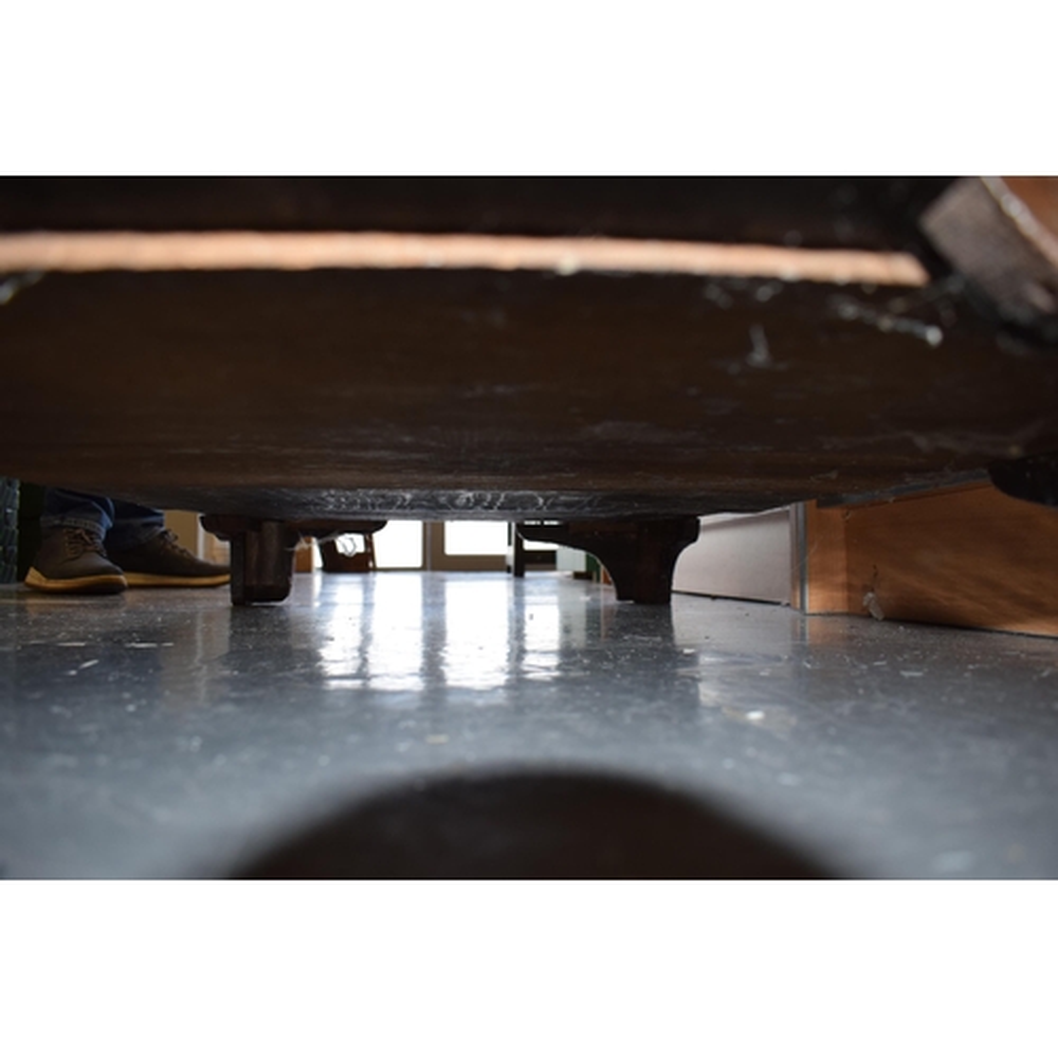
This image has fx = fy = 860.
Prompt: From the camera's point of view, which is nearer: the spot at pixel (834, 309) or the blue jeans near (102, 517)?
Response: the spot at pixel (834, 309)

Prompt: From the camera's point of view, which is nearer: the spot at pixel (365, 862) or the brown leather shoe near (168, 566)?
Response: the spot at pixel (365, 862)

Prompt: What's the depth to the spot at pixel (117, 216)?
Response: approximately 526 mm

